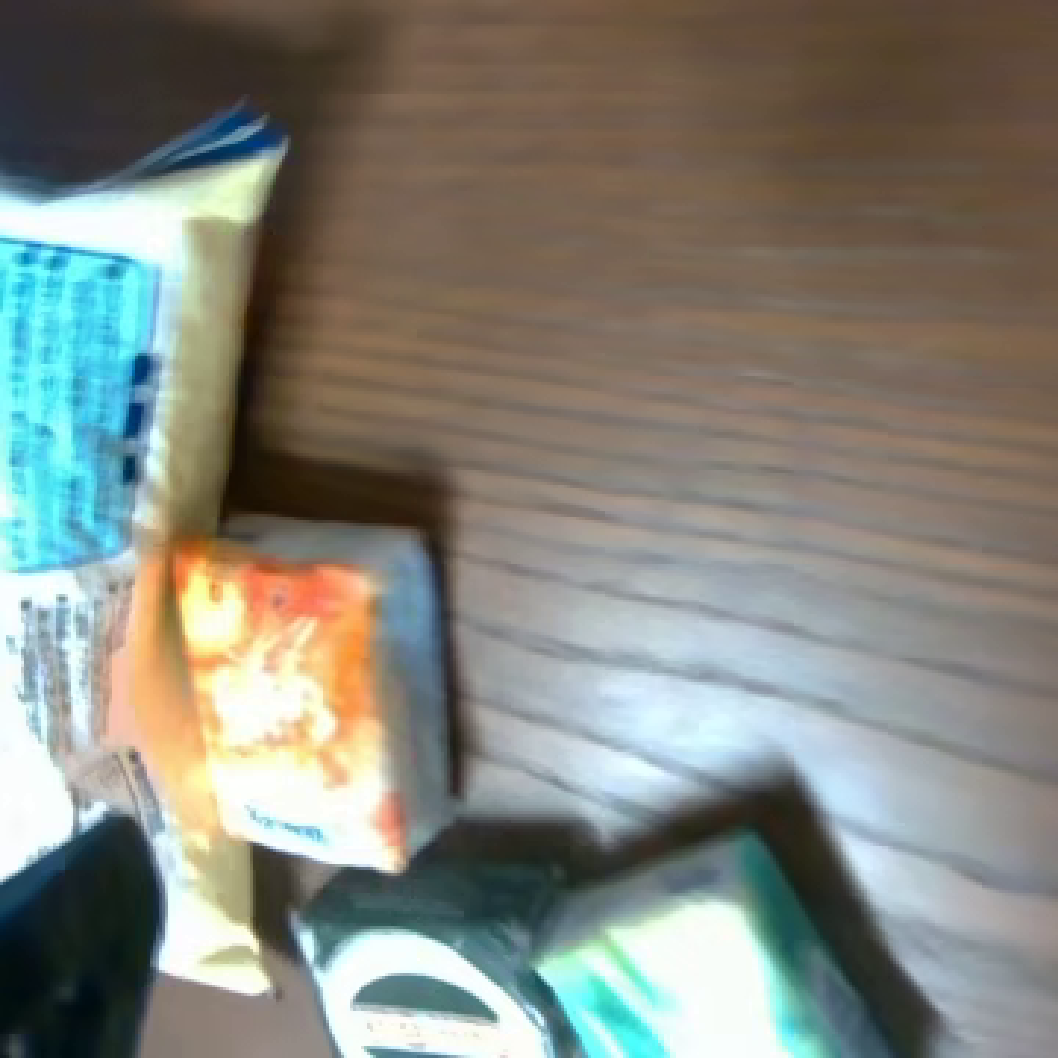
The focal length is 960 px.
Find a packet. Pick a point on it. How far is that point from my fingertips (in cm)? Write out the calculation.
Where the fingertips would meet: pixel (594, 875), depth ≈ 9.5 cm
Packet: pixel (307, 592), depth ≈ 19.4 cm
Ahead = object depth - fingertip depth = 19.4 - 9.5 = 9.9 cm
Right of the fingertips ≈ -5.9 cm
Down from the fingertips ≈ -2.1 cm
Distance = sqrt(ahead^2 + right^2 + down^2) = sqrt(9.9^2 + (-5.9)^2 + (-2.1)^2) = 11.7 cm
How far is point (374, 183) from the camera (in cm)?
19.6
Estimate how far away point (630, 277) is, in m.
0.18
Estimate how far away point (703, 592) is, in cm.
19.5
